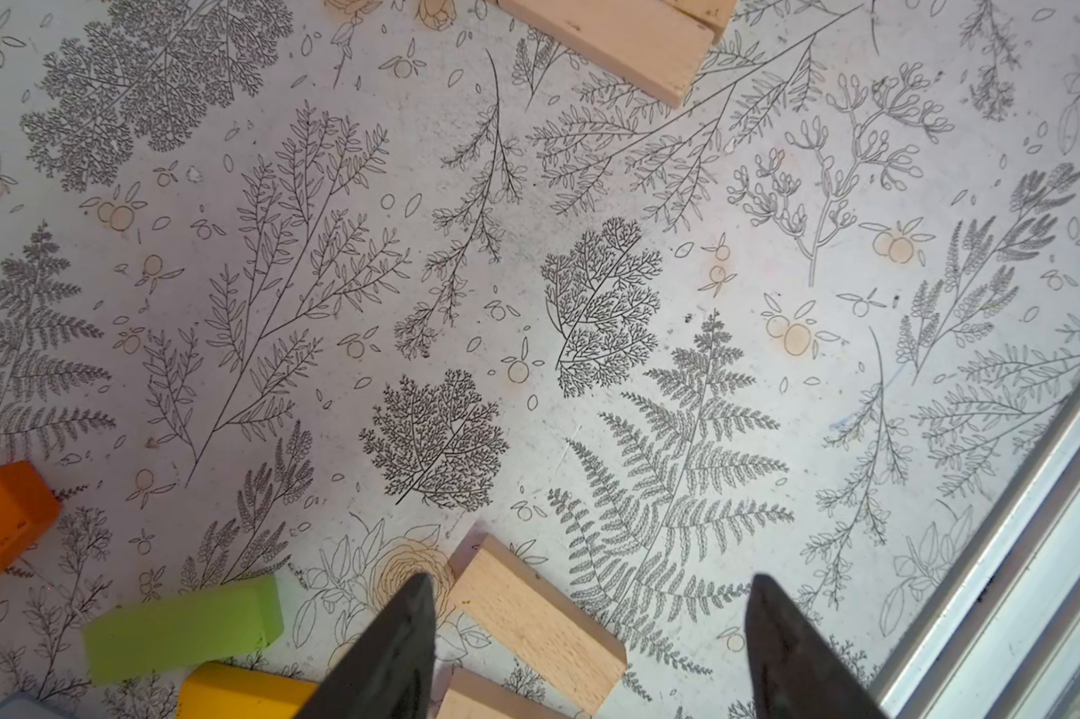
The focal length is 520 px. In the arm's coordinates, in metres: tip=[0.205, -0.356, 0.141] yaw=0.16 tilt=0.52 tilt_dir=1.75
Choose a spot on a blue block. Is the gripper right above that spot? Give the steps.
Blue block: pixel (18, 709)
Where the gripper would land: (598, 441)
Error right in the picture: about -0.246 m
Error up in the picture: about -0.103 m
Picture right, in the arm's axes = (cos(yaw), sin(yaw)) = (cos(0.16), sin(0.16)) = (0.987, 0.159)
Picture up, in the arm's axes = (-sin(yaw), cos(yaw)) = (-0.159, 0.987)
Move = error right * picture right + error up * picture up = -0.246 * (0.987, 0.159) + (-0.103) * (-0.159, 0.987) = (-0.226, -0.141) m
Target = tip + move = (0.205, -0.356) + (-0.226, -0.141) = (-0.021, -0.497) m
Distance to move = sqrt((-0.226)^2 + (-0.141)^2) = 0.266 m
Lined up (within 0.02 m)? 0.266 >= 0.02, so no
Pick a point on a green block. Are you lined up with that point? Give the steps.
Green block: pixel (219, 622)
Where the gripper would land: (598, 441)
Error right in the picture: about -0.156 m
Error up in the picture: about -0.066 m
Picture right, in the arm's axes = (cos(yaw), sin(yaw)) = (cos(0.16), sin(0.16)) = (0.987, 0.159)
Picture up, in the arm's axes = (-sin(yaw), cos(yaw)) = (-0.159, 0.987)
Move = error right * picture right + error up * picture up = -0.156 * (0.987, 0.159) + (-0.066) * (-0.159, 0.987) = (-0.143, -0.090) m
Target = tip + move = (0.205, -0.356) + (-0.143, -0.090) = (0.062, -0.446) m
Distance to move = sqrt((-0.143)^2 + (-0.090)^2) = 0.169 m
Lined up (within 0.02 m)? 0.169 >= 0.02, so no
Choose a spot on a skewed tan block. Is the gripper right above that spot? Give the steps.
Skewed tan block: pixel (513, 602)
Where the gripper would land: (598, 441)
Error right in the picture: about -0.035 m
Error up in the picture: about -0.057 m
Picture right, in the arm's axes = (cos(yaw), sin(yaw)) = (cos(0.16), sin(0.16)) = (0.987, 0.159)
Picture up, in the arm's axes = (-sin(yaw), cos(yaw)) = (-0.159, 0.987)
Move = error right * picture right + error up * picture up = -0.035 * (0.987, 0.159) + (-0.057) * (-0.159, 0.987) = (-0.025, -0.062) m
Target = tip + move = (0.205, -0.356) + (-0.025, -0.062) = (0.180, -0.418) m
Distance to move = sqrt((-0.025)^2 + (-0.062)^2) = 0.067 m
Lined up (within 0.02 m)? 0.067 >= 0.02, so no
